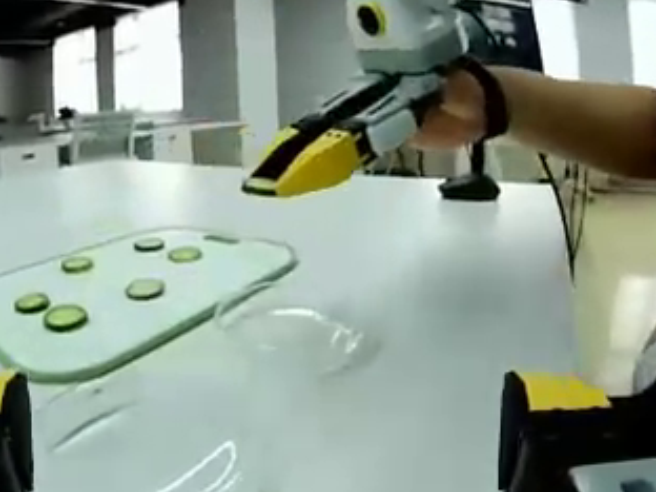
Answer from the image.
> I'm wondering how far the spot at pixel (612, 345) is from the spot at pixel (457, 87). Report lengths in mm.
1789 millimeters
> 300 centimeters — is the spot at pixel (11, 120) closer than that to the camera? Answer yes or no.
no
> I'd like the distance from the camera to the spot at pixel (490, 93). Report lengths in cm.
32.4 centimeters
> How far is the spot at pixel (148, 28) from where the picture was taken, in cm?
495.8 centimeters
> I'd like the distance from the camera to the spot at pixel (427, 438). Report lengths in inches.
7.7 inches
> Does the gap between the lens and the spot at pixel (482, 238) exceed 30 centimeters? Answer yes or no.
yes
